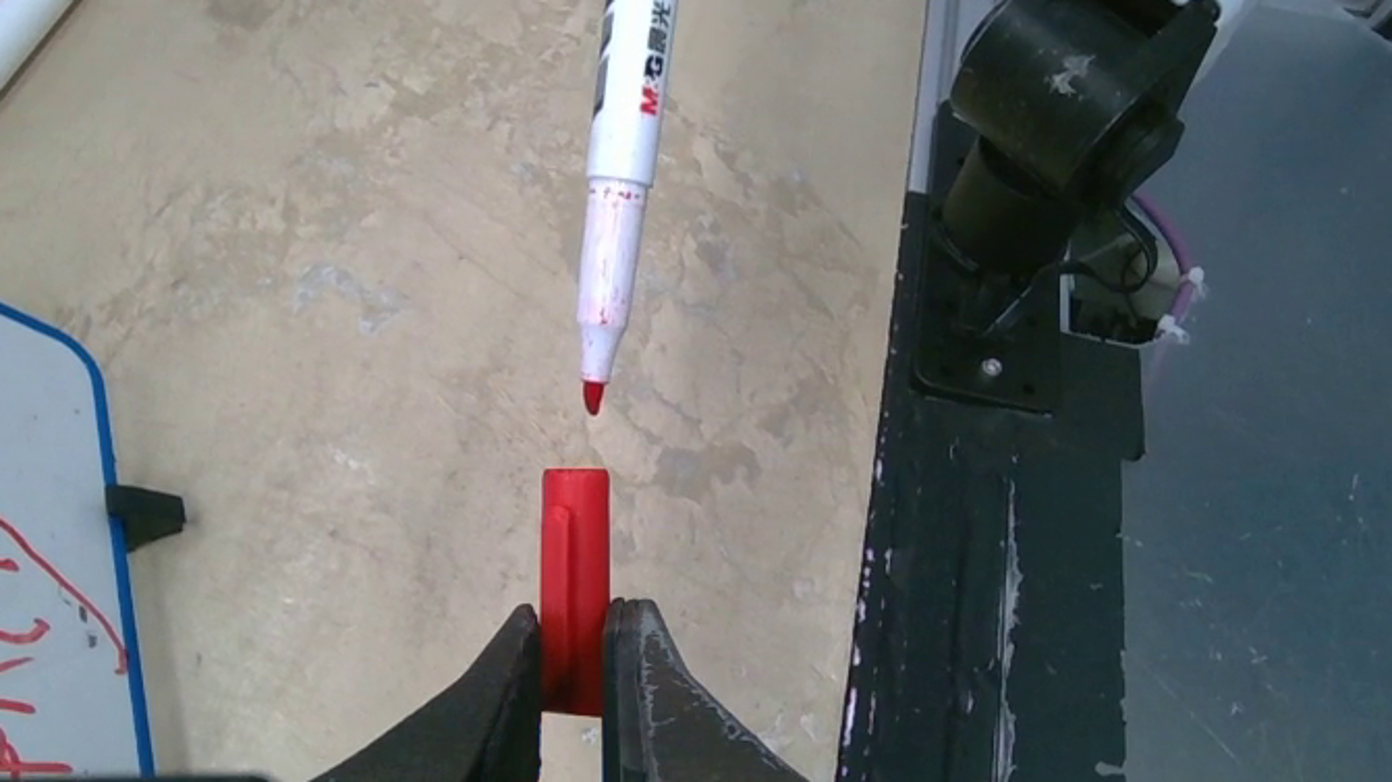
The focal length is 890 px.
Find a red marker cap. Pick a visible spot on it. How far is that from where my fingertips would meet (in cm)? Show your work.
Where the fingertips would meet: pixel (590, 617), depth ≈ 14.8 cm
Red marker cap: pixel (575, 567), depth ≈ 13.7 cm
Ahead = object depth - fingertip depth = 13.7 - 14.8 = -1.1 cm
Right of the fingertips ≈ -0.2 cm
Down from the fingertips ≈ -0.9 cm
Total distance = sqrt(ahead^2 + right^2 + down^2) = sqrt((-1.1)^2 + (-0.2)^2 + (-0.9)^2) = 1.4 cm
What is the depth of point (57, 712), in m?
0.29
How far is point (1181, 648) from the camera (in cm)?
37.4
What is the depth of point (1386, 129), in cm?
53.0
